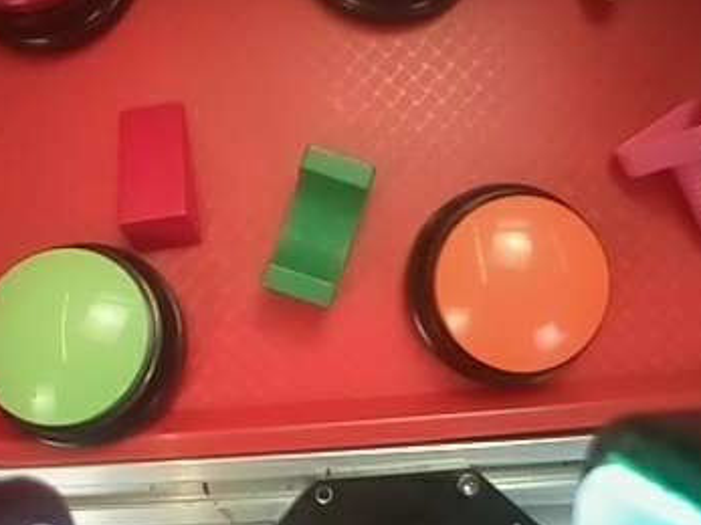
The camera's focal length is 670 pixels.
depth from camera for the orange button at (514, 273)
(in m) 0.267
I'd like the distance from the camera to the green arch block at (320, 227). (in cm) 28.8
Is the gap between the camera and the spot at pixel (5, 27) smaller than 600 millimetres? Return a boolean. true
